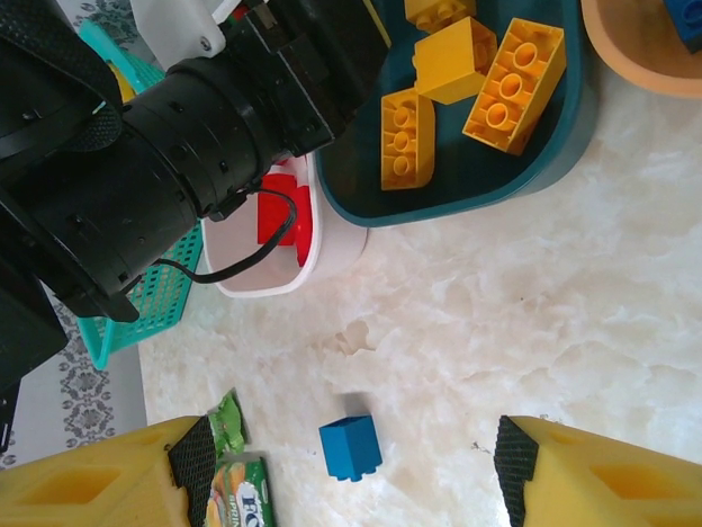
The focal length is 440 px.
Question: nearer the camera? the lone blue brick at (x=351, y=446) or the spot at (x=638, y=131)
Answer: The spot at (x=638, y=131).

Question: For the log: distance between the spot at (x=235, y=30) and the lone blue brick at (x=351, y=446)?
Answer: Roughly 28.3 cm.

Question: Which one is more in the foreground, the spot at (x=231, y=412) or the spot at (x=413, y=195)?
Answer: The spot at (x=413, y=195).

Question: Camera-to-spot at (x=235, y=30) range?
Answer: Roughly 18.1 cm.

